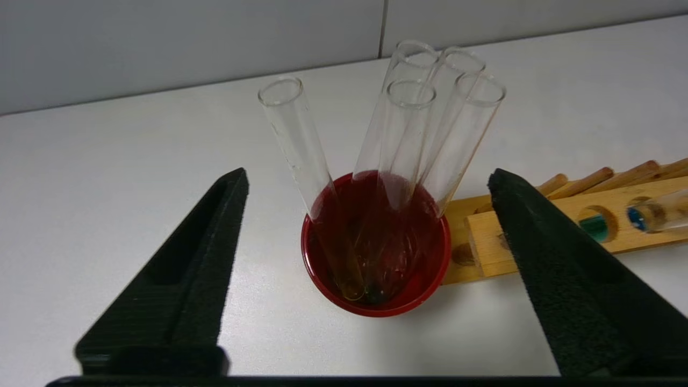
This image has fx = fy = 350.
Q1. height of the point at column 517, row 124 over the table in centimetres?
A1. 0.0 cm

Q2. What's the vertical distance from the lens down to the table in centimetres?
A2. 28.0 cm

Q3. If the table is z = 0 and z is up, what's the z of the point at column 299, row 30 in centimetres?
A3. 4.5 cm

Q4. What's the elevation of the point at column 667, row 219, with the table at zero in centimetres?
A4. 9.6 cm

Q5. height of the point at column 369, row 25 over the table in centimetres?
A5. 3.9 cm

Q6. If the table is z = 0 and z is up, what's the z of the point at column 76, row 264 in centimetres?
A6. 0.0 cm

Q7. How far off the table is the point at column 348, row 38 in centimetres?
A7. 2.8 cm

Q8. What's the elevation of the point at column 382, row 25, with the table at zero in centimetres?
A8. 3.7 cm

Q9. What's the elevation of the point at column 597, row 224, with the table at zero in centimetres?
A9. 8.6 cm

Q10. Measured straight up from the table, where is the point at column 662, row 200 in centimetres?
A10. 9.5 cm

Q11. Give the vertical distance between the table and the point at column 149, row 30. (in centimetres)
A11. 6.8 cm

